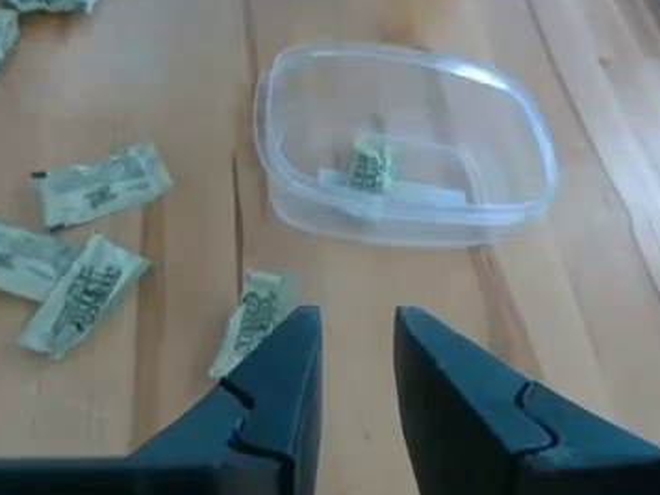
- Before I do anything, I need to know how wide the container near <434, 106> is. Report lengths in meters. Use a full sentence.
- The span of the container near <434, 106> from edge to edge is 0.101 meters.
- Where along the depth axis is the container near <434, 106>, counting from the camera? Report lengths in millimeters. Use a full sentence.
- The camera sees the container near <434, 106> at a depth of 364 millimeters.
